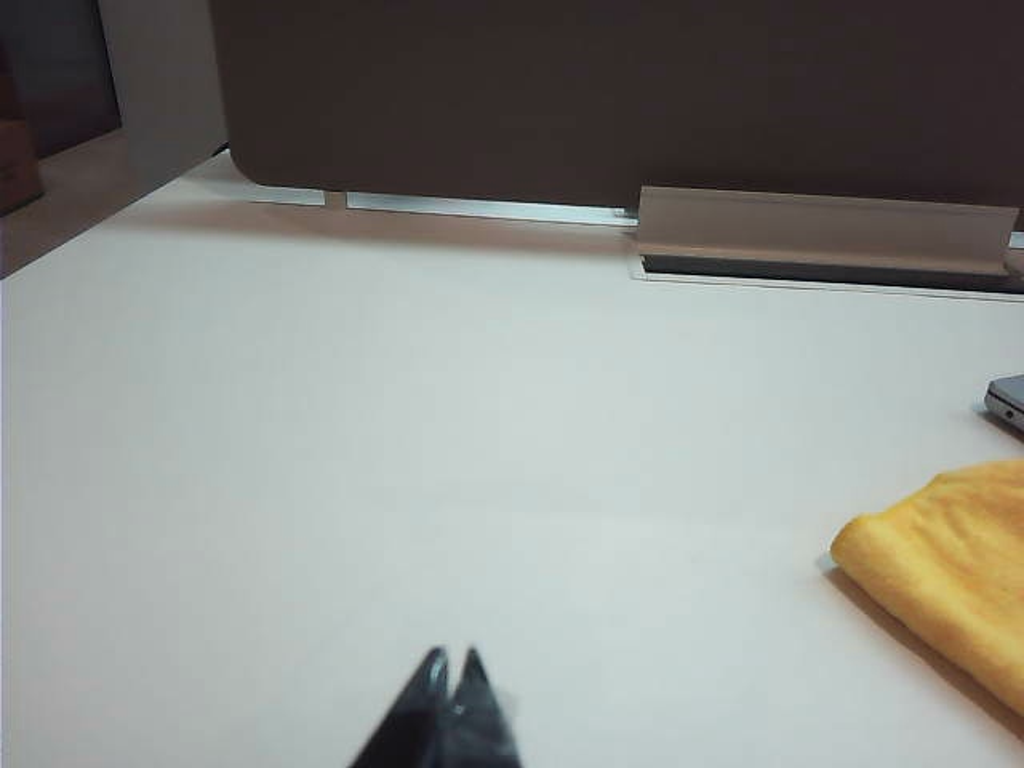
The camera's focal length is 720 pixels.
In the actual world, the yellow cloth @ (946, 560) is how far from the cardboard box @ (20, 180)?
324.8 cm

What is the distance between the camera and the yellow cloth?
32.1 cm

